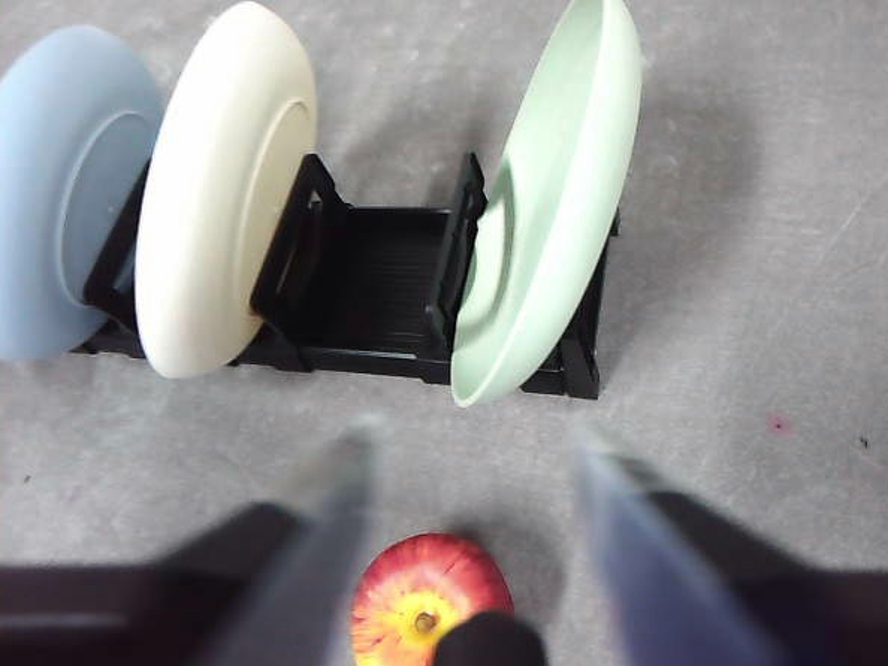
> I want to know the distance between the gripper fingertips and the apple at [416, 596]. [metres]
Around 0.184 m to the apple at [416, 596].
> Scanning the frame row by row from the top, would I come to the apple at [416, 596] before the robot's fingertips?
No.
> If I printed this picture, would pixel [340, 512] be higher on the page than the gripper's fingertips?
No.
